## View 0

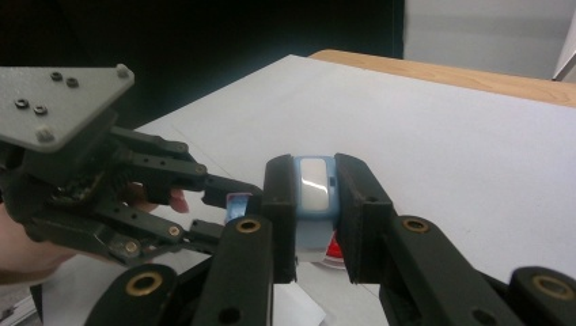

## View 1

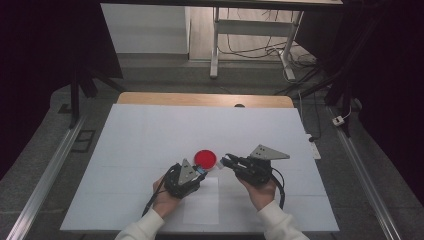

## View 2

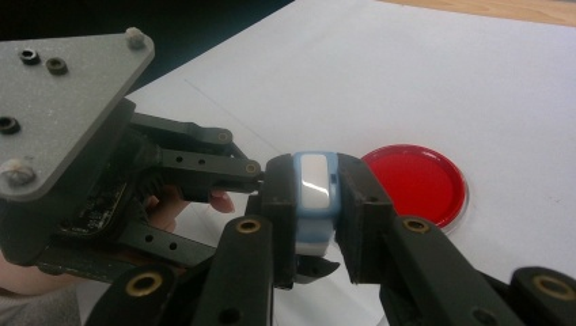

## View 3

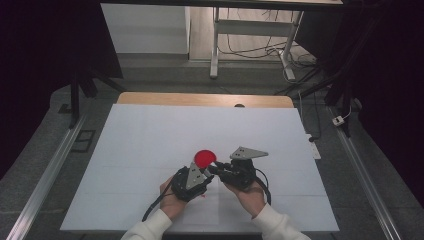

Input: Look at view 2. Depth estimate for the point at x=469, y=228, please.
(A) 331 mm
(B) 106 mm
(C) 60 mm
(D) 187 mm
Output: D
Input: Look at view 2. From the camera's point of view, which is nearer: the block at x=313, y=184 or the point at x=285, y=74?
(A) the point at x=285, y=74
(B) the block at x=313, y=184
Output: B
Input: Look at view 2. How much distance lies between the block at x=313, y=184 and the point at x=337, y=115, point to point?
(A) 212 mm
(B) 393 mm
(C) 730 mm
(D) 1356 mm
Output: A
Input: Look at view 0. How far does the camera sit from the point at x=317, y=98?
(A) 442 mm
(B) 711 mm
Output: A
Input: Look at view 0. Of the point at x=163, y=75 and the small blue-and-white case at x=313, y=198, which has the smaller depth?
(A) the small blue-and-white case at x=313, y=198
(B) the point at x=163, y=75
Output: A
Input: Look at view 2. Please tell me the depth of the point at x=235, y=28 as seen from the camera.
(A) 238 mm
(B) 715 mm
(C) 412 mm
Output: B
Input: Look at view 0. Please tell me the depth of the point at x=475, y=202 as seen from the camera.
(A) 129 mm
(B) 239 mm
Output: B
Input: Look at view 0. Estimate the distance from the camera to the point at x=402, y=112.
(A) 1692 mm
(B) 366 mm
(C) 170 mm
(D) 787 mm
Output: B
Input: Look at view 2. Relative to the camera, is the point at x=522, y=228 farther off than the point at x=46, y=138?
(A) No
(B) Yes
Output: B
